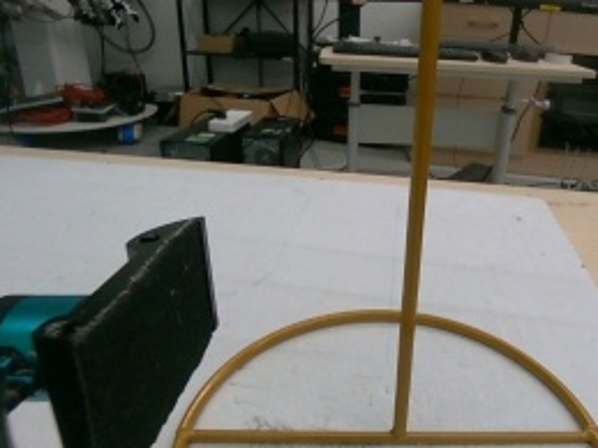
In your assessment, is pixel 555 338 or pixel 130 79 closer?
pixel 555 338

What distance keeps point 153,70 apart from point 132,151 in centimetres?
83.6

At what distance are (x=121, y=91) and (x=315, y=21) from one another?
4.037ft

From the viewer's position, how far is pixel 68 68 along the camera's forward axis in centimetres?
288.0

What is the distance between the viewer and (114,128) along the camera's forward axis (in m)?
2.961

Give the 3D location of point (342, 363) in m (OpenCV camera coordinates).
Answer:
(0.021, 0.064, 0.229)

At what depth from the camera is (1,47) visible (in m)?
2.714

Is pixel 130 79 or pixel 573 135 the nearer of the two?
pixel 573 135

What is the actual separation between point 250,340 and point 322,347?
3.5cm

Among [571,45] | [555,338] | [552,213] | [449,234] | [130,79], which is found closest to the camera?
[555,338]

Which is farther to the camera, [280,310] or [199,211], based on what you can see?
[199,211]

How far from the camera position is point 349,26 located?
70.34 inches

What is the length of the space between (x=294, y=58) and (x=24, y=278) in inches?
114.91

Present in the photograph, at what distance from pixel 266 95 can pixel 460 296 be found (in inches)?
105.17

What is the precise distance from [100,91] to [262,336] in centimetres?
295.9

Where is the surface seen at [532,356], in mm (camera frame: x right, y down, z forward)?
(111, 64, 227)

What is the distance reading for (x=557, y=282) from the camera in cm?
28.6

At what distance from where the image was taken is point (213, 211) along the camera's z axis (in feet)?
1.288

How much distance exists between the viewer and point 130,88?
10.453ft

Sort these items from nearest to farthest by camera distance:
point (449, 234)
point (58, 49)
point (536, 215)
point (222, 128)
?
point (449, 234), point (536, 215), point (222, 128), point (58, 49)

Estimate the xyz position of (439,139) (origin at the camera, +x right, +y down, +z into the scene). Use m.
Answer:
(0.549, -0.328, 1.897)

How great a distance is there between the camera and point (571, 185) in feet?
7.620

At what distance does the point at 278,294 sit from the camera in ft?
0.935
